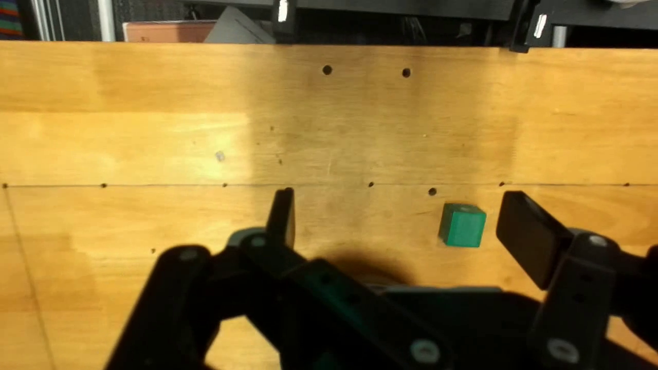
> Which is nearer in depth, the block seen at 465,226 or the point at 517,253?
It's the point at 517,253.
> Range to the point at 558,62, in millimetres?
Around 386 millimetres.
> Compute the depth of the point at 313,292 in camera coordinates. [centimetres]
I'd estimate 8.5 centimetres.
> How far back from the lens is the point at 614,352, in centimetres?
7.9 centimetres, roughly.
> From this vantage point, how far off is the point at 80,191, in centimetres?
Maybe 40.4 centimetres.
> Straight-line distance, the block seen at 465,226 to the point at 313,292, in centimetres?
About 35.0 centimetres apart.
